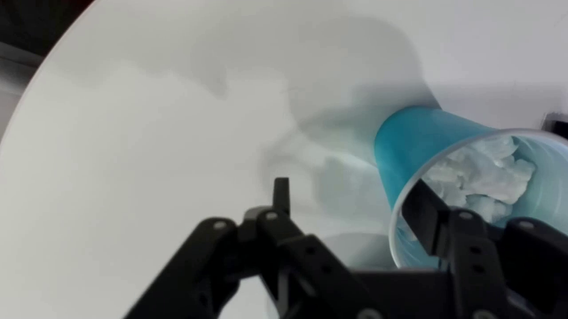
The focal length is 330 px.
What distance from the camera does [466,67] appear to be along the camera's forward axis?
9.59 inches

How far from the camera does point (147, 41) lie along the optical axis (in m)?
0.247

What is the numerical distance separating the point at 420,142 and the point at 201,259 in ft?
0.451

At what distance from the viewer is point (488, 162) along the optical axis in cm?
17.5

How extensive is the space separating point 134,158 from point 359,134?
0.637 feet

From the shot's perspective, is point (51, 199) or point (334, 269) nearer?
point (334, 269)

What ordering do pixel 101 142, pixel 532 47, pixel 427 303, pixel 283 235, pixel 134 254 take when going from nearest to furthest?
pixel 427 303, pixel 283 235, pixel 532 47, pixel 101 142, pixel 134 254

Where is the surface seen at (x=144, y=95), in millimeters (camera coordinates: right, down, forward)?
(-114, -52, 263)

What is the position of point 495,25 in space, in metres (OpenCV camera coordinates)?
(0.149, -0.096, 0.232)

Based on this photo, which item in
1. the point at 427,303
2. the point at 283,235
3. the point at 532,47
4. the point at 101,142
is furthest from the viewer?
the point at 101,142

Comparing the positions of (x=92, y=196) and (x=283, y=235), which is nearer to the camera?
(x=283, y=235)

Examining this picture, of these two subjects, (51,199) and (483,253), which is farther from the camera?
(51,199)

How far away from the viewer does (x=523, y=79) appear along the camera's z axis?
0.245m

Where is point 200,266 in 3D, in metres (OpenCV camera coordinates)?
(-0.025, 0.031, 0.095)

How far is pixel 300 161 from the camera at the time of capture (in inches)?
10.93

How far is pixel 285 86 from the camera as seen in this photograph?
0.255 meters

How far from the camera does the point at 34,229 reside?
318mm

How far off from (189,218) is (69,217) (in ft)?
0.380

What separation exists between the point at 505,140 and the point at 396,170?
0.057 meters

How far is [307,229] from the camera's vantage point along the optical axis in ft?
0.994

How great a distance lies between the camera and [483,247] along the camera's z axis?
0.097m

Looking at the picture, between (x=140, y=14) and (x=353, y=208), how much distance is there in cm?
23.1

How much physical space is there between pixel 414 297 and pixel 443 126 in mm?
132
